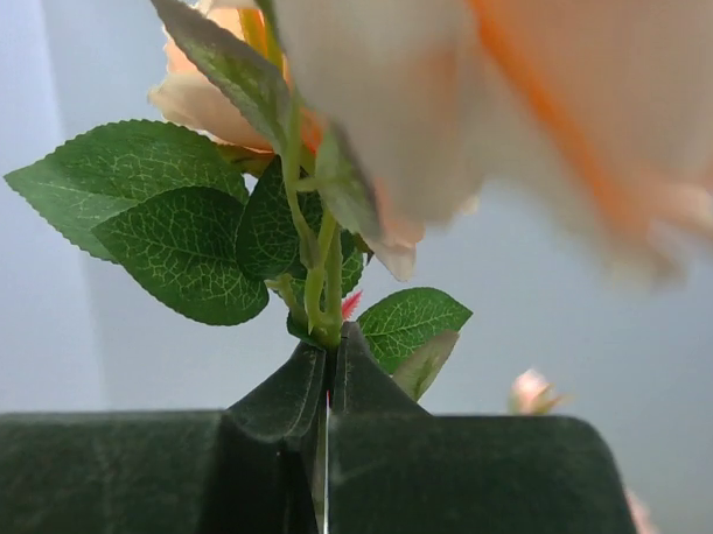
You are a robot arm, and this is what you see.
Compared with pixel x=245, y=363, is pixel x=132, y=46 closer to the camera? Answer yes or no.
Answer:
yes
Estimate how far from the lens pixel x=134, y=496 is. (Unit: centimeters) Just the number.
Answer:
3.0
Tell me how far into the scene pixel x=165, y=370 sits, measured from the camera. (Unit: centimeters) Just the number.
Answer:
79.1
